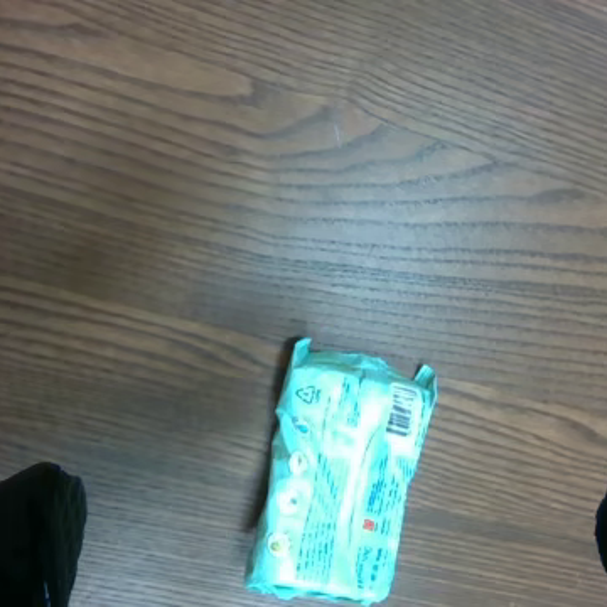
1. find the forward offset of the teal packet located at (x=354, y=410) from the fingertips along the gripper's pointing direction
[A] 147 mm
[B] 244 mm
A
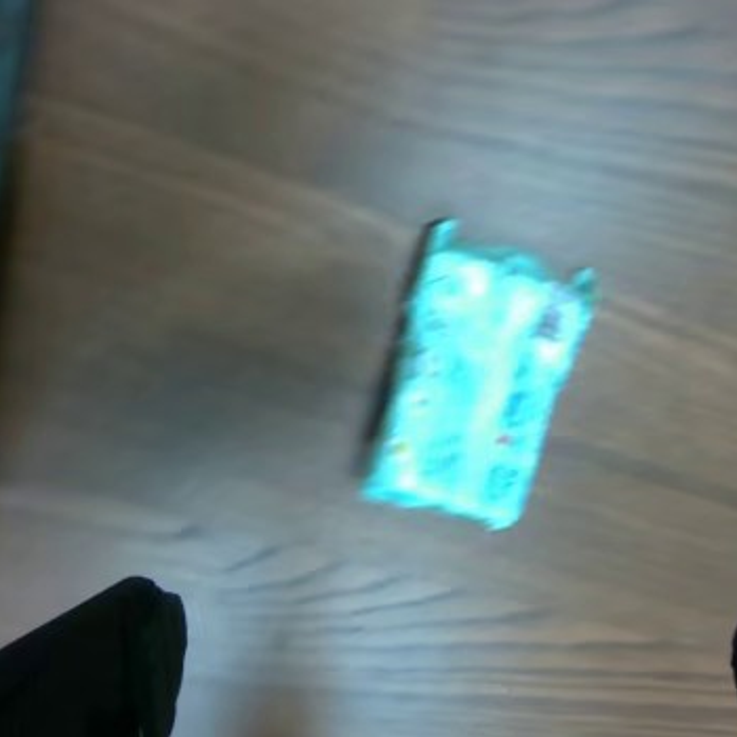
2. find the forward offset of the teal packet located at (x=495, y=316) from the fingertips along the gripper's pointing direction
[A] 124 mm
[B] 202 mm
B
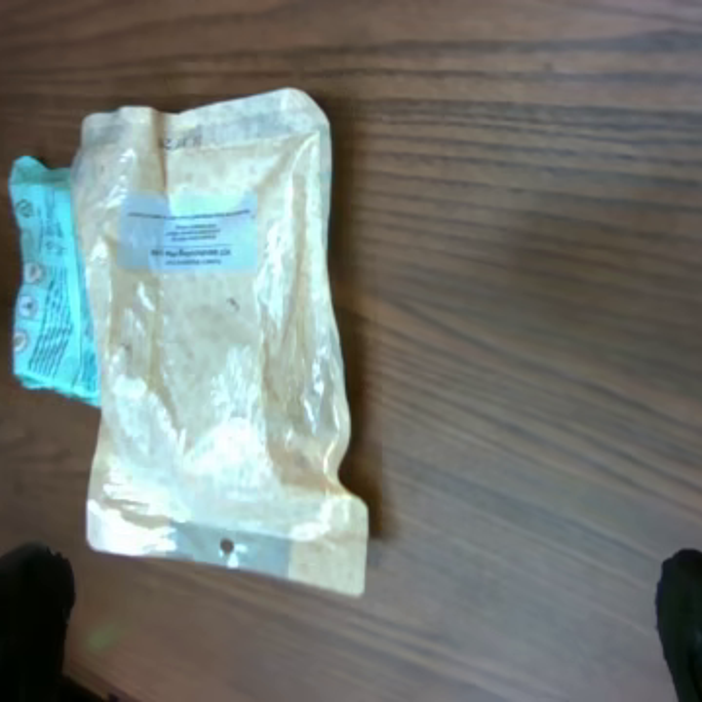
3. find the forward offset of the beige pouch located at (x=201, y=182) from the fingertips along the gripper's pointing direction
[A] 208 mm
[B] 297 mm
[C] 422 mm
A
